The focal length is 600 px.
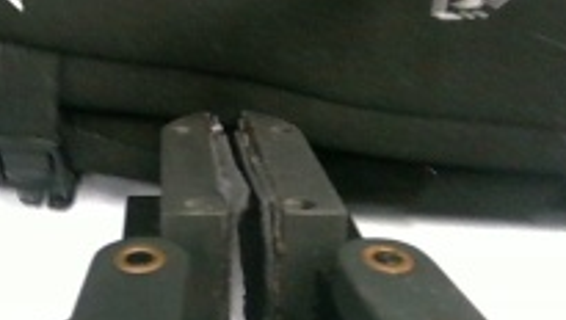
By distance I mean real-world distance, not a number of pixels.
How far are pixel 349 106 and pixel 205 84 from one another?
26mm

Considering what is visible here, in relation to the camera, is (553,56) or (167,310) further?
(553,56)

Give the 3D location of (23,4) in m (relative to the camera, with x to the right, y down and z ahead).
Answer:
(-0.042, -0.025, 0.091)

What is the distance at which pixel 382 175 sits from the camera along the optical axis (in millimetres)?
127

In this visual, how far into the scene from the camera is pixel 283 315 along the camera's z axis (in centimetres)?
7.8

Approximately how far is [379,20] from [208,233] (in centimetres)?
5.4

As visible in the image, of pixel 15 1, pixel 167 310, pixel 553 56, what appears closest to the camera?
pixel 167 310

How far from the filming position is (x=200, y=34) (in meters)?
0.097

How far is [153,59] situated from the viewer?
98 mm

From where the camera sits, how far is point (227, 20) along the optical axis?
0.097 metres

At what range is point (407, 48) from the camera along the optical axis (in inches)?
4.31

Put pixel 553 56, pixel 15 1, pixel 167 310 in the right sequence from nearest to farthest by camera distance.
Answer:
pixel 167 310 < pixel 15 1 < pixel 553 56

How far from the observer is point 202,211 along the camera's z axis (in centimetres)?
7.4

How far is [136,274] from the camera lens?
0.065 m

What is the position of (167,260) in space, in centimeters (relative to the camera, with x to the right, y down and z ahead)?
(-1.3, 1.2, 6.8)

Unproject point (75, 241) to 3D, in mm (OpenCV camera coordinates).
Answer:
(-40, 16, 111)

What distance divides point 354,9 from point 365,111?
1.8 centimetres

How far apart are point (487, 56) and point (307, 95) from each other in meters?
0.032

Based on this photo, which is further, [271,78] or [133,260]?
[271,78]

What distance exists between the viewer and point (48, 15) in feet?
0.302

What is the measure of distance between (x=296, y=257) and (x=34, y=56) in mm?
55

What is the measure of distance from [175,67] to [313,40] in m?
0.024
